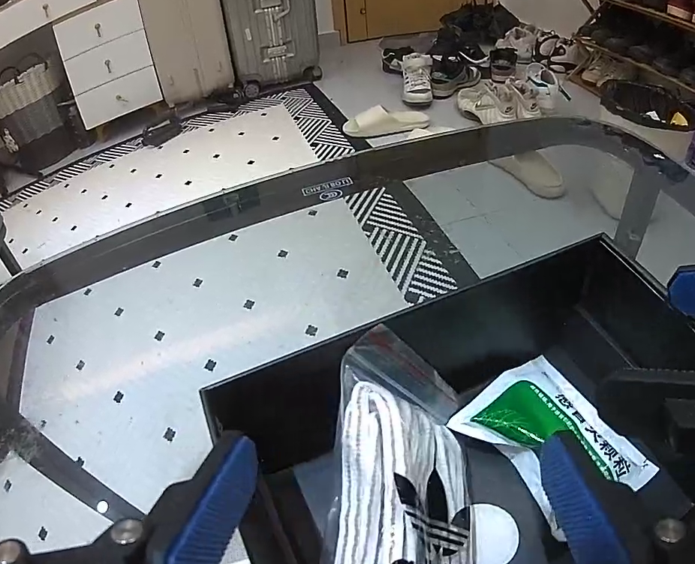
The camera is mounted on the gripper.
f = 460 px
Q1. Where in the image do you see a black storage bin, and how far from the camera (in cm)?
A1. column 478, row 334, 18.1 centimetres

